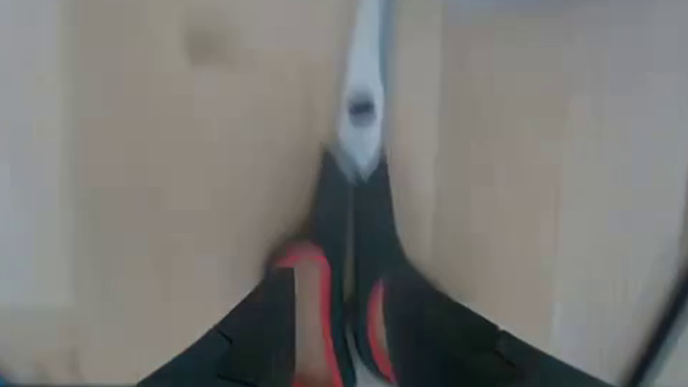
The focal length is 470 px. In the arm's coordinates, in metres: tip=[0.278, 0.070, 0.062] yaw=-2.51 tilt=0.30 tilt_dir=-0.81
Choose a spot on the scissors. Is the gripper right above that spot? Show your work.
Scissors: pixel (341, 266)
Going straight down, the gripper lands at: (322, 255)
Error right in the image ≈ 0.008 m
Error up in the image ≈ -0.005 m
Image right, in the arm's axes = (cos(yaw), sin(yaw)) = (cos(-2.51), sin(-2.51)) = (-0.807, -0.590)
Image up, in the arm's axes = (-sin(yaw), cos(yaw)) = (0.590, -0.807)
Move = error right * image right + error up * image up = 0.008 * (-0.807, -0.590) + (-0.005) * (0.590, -0.807) = (-0.009, -0.001) m
Target = tip + move = (0.278, 0.070) + (-0.009, -0.001) = (0.269, 0.069) m
Distance to move = sqrt((-0.009)^2 + (-0.001)^2) = 0.009 m
Lined up (within 0.02 m)? 0.009 < 0.02, so yes
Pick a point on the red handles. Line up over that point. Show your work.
Red handles: pixel (317, 334)
Going straight down, the gripper lands at: (322, 255)
Error right in the image ≈ -0.001 m
Error up in the image ≈ -0.030 m
Image right, in the arm's axes = (cos(yaw), sin(yaw)) = (cos(-2.51), sin(-2.51)) = (-0.807, -0.590)
Image up, in the arm's axes = (-sin(yaw), cos(yaw)) = (0.590, -0.807)
Move = error right * image right + error up * image up = -0.001 * (-0.807, -0.590) + (-0.030) * (0.590, -0.807) = (-0.017, 0.025) m
Target = tip + move = (0.278, 0.070) + (-0.017, 0.025) = (0.261, 0.095) m
Distance to move = sqrt((-0.017)^2 + 0.025^2) = 0.030 m
Lined up before the move (within 0.02 m)? 0.030 >= 0.02, so no
